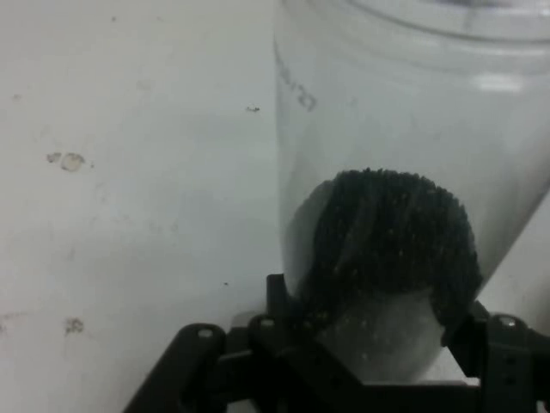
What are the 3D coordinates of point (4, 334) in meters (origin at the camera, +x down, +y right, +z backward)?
(0.055, -0.115, -0.223)

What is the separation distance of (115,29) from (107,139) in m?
0.100

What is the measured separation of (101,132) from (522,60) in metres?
0.237

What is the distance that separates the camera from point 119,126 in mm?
295

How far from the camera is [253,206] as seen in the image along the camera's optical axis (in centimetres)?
26.2

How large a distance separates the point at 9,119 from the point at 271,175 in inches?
6.10

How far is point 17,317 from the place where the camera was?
22.7 cm

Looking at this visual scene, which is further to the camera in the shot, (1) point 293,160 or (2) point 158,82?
(2) point 158,82

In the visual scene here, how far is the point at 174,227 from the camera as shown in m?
0.254

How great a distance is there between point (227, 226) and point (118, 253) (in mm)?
53

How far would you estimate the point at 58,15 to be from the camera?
355mm

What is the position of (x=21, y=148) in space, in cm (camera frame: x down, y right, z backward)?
(-3.1, -13.8, -28.5)

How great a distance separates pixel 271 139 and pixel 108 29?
0.480 ft

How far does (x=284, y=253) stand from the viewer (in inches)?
9.49

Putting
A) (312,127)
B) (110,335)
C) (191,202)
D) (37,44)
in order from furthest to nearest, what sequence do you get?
(37,44) > (312,127) > (191,202) > (110,335)

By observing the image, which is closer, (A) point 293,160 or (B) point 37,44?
(A) point 293,160

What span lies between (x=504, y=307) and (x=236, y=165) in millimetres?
146

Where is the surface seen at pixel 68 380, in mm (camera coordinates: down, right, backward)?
(70, -83, -211)

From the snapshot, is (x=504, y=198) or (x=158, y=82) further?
(x=158, y=82)

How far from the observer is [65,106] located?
0.998ft

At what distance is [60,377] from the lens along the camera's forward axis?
0.212 m

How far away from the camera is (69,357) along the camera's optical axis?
0.712ft

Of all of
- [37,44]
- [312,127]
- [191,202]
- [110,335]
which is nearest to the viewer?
[110,335]
